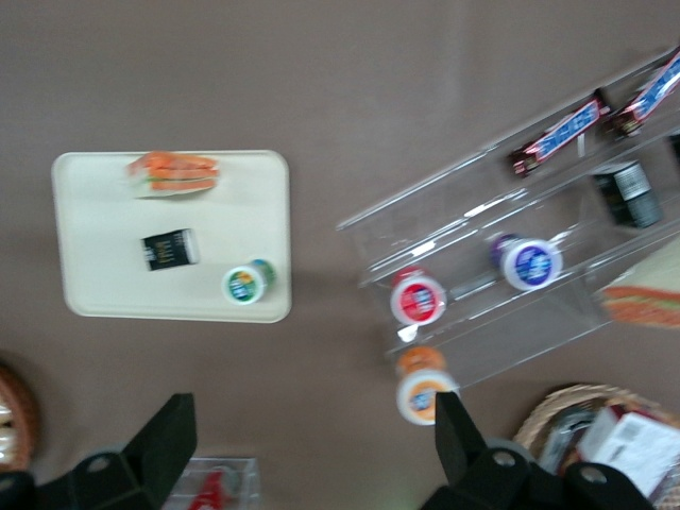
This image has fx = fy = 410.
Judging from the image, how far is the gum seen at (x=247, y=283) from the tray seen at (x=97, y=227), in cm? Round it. ~30 centimetres
